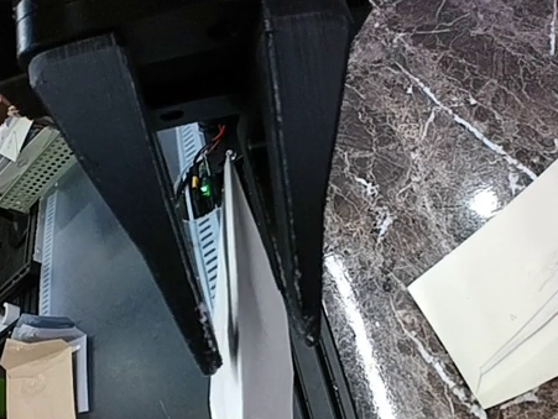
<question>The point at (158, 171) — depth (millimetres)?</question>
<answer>about 81 millimetres</answer>
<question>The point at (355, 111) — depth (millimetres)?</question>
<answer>about 453 millimetres</answer>
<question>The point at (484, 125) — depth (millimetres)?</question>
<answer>about 363 millimetres</answer>
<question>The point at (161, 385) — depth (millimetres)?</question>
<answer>about 435 millimetres</answer>
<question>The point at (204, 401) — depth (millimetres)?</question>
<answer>about 398 millimetres</answer>
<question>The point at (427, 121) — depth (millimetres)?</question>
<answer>about 399 millimetres</answer>
